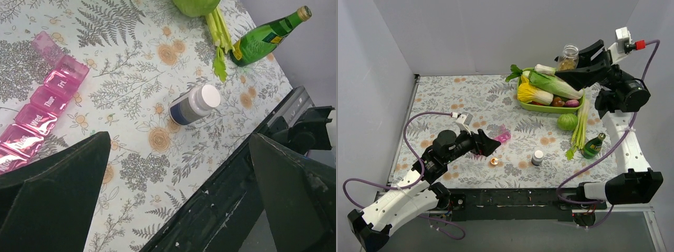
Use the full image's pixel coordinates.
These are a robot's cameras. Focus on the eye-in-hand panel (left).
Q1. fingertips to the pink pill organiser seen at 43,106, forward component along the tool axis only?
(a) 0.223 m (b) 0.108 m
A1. (b)

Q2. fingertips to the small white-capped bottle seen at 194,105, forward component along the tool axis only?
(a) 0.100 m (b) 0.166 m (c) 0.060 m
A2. (b)

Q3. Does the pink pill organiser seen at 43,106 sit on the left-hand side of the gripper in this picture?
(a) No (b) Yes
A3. (b)

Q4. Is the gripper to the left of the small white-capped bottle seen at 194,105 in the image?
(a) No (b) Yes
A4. (b)

